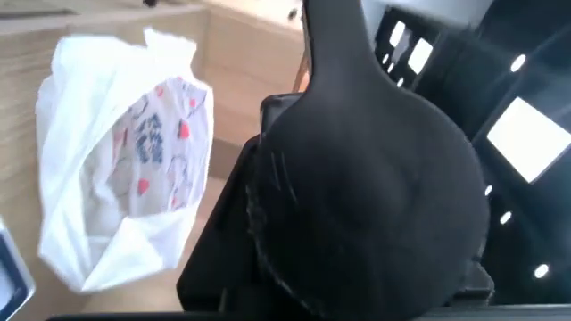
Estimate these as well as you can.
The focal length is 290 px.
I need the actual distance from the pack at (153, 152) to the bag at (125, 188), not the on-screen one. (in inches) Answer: Roughly 3.2 inches in a straight line.
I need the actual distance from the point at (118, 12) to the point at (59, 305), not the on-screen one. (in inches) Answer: Roughly 18.1 inches in a straight line.
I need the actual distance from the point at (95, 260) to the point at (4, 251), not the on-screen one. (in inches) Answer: Roughly 6.1 inches in a straight line.
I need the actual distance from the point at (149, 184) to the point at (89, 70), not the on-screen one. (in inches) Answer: Roughly 11.0 inches in a straight line.
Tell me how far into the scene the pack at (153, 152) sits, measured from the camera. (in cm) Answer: Close to 50.7 centimeters.
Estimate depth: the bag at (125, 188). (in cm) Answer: Roughly 50.8 centimeters from the viewpoint.
